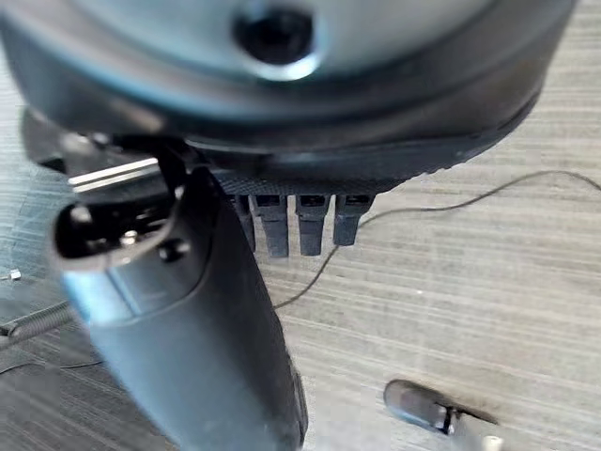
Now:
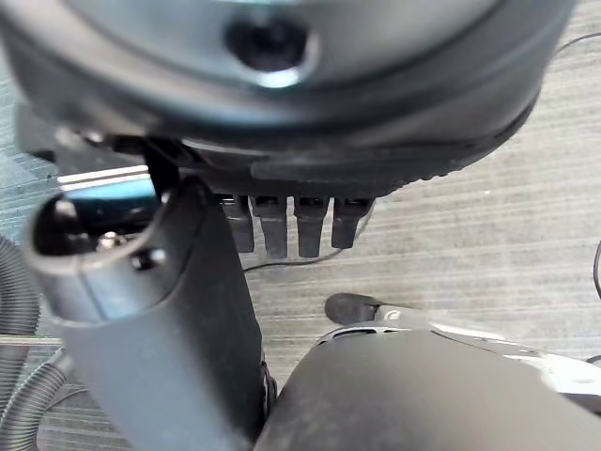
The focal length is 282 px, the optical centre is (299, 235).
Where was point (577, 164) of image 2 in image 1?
[510, 291]
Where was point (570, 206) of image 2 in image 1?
[493, 328]
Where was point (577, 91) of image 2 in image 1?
[527, 221]
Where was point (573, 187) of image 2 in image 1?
[500, 311]
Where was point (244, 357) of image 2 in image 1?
on the gripper
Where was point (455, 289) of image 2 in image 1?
[371, 374]
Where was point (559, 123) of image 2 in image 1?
[502, 247]
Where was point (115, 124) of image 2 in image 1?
moved
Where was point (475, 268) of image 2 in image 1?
[393, 359]
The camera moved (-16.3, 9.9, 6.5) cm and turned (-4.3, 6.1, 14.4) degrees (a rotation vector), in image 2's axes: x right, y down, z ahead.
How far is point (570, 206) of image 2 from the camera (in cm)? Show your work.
Same point in image 1: (493, 328)
Lens distortion: small
Without the rotation = (493, 328) rotated by (4.3, -6.1, -14.4) degrees = (462, 257)
Disparity in x = 462 - 570 = -108 px
Pixels from centre = 462 - 299 = 163 px
Depth = (focal length * move right - pixels from centre * move ahead) / disparity = (282 * (-16.3) - 163 * 6.5) / (-108) = (-4596.6 - 1059.5) / (-108) = -5656.1 / (-108) = 52.4 cm
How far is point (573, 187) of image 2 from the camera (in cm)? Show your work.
Same point in image 1: (500, 311)
Lens distortion: small
Without the rotation = (500, 311) rotated by (4.3, -6.1, -14.4) degrees = (465, 240)
Disparity in x = 465 - 573 = -108 px
Pixels from centre = 465 - 299 = 166 px
Depth = (focal length * move right - pixels from centre * move ahead) / disparity = (282 * (-16.3) - 166 * 6.5) / (-108) = (-4596.6 - 1079) / (-108) = -5675.6 / (-108) = 52.6 cm
